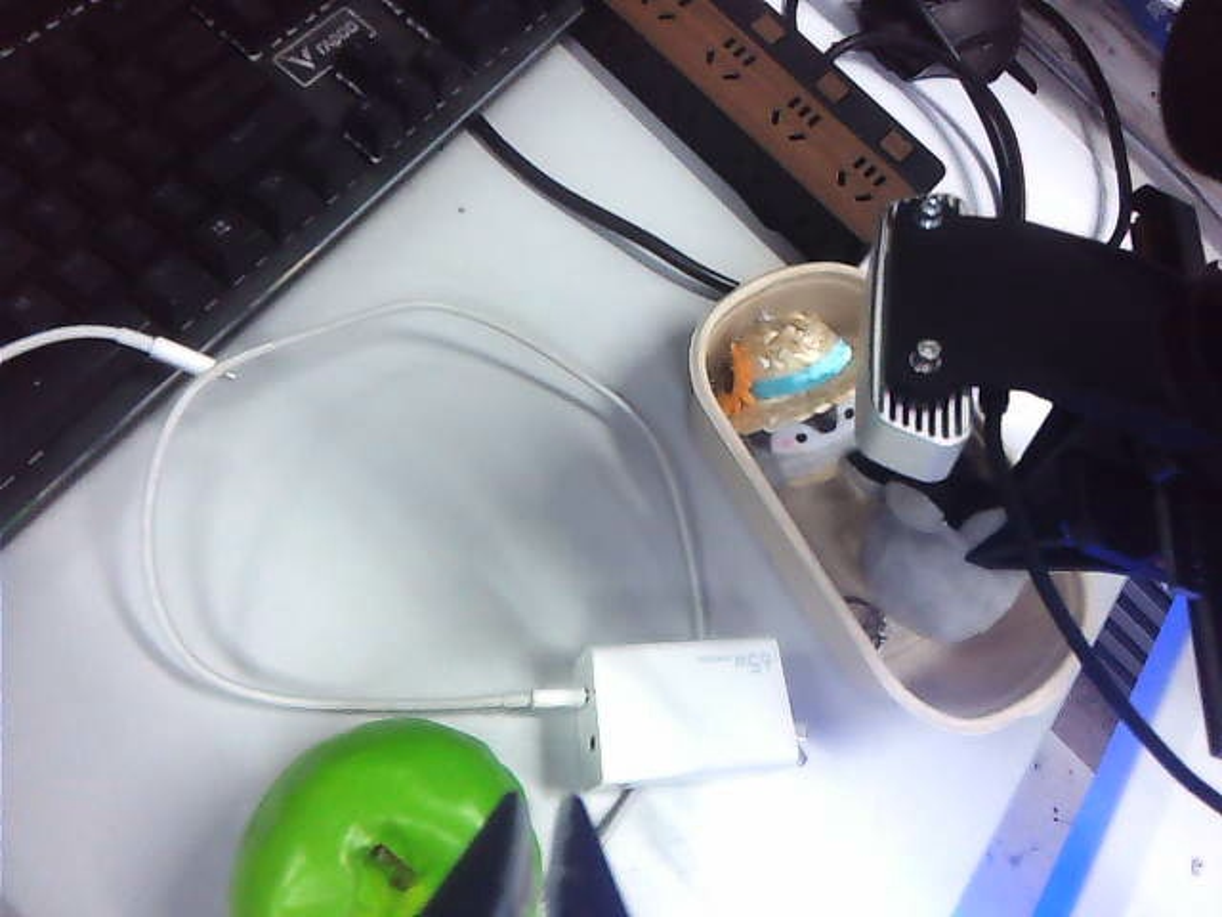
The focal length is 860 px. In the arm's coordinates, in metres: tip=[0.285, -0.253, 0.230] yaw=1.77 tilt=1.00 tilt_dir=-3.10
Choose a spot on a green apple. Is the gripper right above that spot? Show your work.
Green apple: pixel (367, 822)
Where the gripper would land: (427, 868)
Gap right in the picture ~ -0.020 m
Gap up in the picture ~ 0.007 m
Picture right, in the arm's axes = (cos(yaw), sin(yaw)) = (cos(1.77), sin(1.77)) = (-0.198, 0.980)
Picture up, in the arm's axes = (-sin(yaw), cos(yaw)) = (-0.980, -0.198)
Move = gap right * picture right + gap up * picture up = -0.020 * (-0.198, 0.980) + 0.007 * (-0.980, -0.198) = (-0.003, -0.021) m
Goal = tip + move = (0.285, -0.253) + (-0.003, -0.021) = (0.282, -0.274) m
Distance to move = sqrt((-0.003)**2 + (-0.021)**2) = 0.021 m
Lined up (within 0.02 m)? 0.021 >= 0.02, so no
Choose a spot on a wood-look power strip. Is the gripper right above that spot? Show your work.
Wood-look power strip: pixel (749, 94)
Where the gripper would land: (427, 868)
Gap right in the picture ~ 0.102 m
Gap up in the picture ~ 0.328 m
Picture right, in the arm's axes = (cos(yaw), sin(yaw)) = (cos(1.77), sin(1.77)) = (-0.198, 0.980)
Picture up, in the arm's axes = (-sin(yaw), cos(yaw)) = (-0.980, -0.198)
Move = gap right * picture right + gap up * picture up = 0.102 * (-0.198, 0.980) + 0.328 * (-0.980, -0.198) = (-0.342, 0.035) m
Goal = tip + move = (0.285, -0.253) + (-0.342, 0.035) = (-0.057, -0.218) m
Distance to move = sqrt((-0.342)**2 + 0.035**2) = 0.344 m
Lined up (within 0.02 m)? 0.344 >= 0.02, so no
